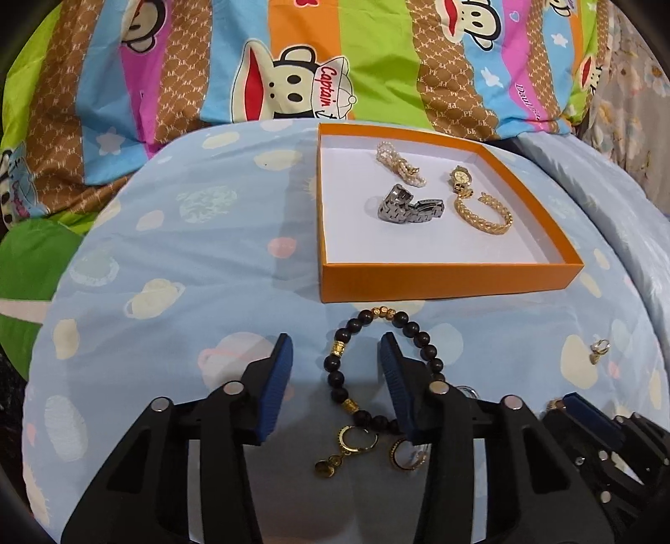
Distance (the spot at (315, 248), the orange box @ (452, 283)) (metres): 0.088
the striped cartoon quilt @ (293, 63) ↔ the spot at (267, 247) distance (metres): 0.371
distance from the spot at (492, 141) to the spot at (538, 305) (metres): 0.405
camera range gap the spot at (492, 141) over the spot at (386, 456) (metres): 0.298
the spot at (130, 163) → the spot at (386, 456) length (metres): 0.564
